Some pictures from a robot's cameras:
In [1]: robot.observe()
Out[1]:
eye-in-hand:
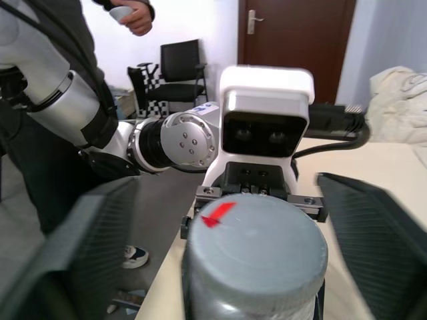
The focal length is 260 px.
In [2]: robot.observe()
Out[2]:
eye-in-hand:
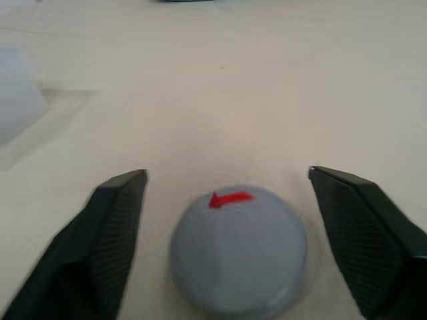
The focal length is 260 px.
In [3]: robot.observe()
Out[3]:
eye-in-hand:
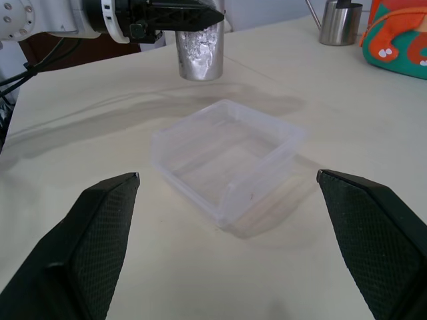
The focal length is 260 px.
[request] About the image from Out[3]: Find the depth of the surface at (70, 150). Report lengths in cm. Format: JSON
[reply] {"value_cm": 34.3}
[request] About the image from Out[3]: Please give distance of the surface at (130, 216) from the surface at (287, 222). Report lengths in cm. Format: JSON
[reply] {"value_cm": 16.6}
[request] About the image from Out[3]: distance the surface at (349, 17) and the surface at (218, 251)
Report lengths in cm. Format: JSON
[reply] {"value_cm": 60.2}
